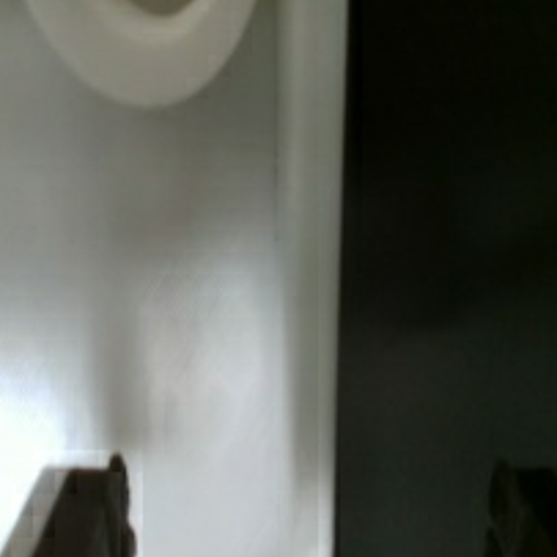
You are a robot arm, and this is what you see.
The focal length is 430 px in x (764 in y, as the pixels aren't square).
Q: How far from the camera would you say the point at (204, 267) is? Roughly is fine.
A: 9 cm
Q: How much is the distance from the point at (187, 500) to the point at (415, 443)? Roughly is fine.
A: 5 cm
Q: Length of the straight line joining the point at (204, 267) and the point at (67, 149)? Roughly is fine.
A: 3 cm
Q: Next, the distance between the point at (226, 67) and the point at (462, 451). Roughly is fine.
A: 7 cm
Q: Which lies at a shorter distance from the camera: the point at (187, 500) or the point at (28, 116)?
A: the point at (28, 116)
